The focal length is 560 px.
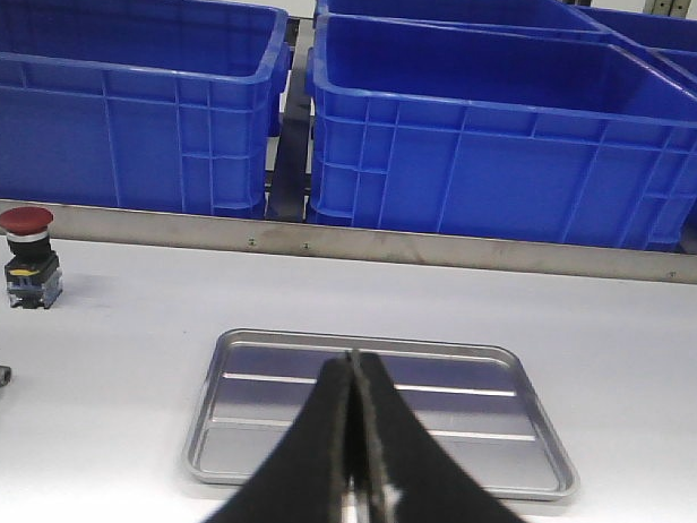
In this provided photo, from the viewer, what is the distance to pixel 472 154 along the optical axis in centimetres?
54.5

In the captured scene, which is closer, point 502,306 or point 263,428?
point 263,428

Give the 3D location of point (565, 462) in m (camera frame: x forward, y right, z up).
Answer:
(0.353, 0.134, -0.124)

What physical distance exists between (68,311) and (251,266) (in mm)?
171

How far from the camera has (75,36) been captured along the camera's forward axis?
75.7 centimetres

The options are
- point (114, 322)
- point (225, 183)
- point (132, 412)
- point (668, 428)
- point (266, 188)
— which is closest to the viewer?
point (132, 412)

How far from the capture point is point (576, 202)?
57.7 cm

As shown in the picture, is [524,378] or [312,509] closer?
[312,509]

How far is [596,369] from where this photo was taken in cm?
46.8

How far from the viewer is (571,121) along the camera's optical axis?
0.520 meters

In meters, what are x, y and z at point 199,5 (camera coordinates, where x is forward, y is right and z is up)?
(0.744, -0.200, 0.345)

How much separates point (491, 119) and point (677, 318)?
270 millimetres

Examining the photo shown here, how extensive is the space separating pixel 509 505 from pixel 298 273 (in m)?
0.296

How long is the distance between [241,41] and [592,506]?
2.259 ft

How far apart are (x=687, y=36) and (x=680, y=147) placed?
67.1 cm

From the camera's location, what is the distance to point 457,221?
59.5 cm

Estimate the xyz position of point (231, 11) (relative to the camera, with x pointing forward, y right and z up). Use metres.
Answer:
(0.750, -0.159, 0.338)

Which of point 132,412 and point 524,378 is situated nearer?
point 132,412

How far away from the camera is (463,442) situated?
372 mm

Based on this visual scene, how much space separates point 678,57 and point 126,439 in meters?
0.834

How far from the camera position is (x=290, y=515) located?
6.5 centimetres

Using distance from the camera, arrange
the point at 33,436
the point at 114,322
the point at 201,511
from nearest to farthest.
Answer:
the point at 201,511 → the point at 33,436 → the point at 114,322

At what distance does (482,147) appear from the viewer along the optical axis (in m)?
0.541
